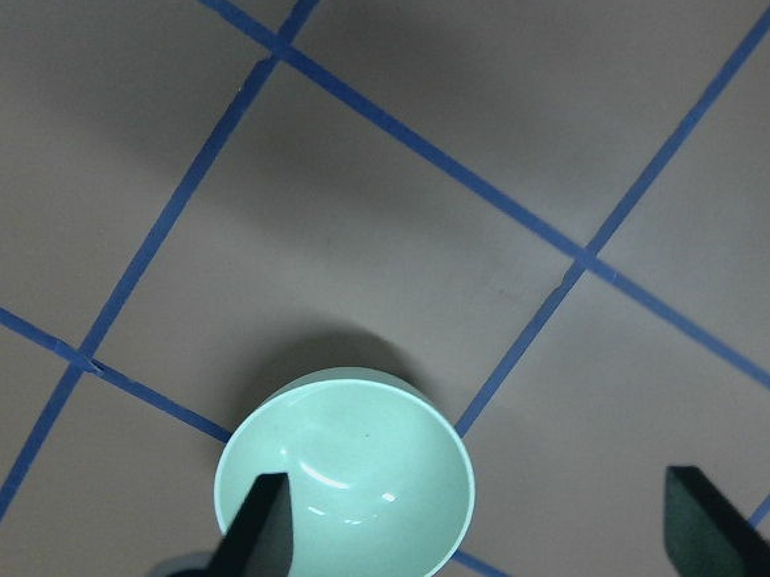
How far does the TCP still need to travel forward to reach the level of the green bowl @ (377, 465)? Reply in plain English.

Measured along the approach axis, the fingertips are short of the green bowl @ (377, 465) by 242 millimeters.

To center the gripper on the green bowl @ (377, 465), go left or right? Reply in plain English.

To grasp the green bowl @ (377, 465), the jaws have to slide left.

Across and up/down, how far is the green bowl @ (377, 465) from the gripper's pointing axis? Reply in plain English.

To center the green bowl @ (377, 465) on the tool axis, the gripper moves 47 millimeters to the left and 107 millimeters down.

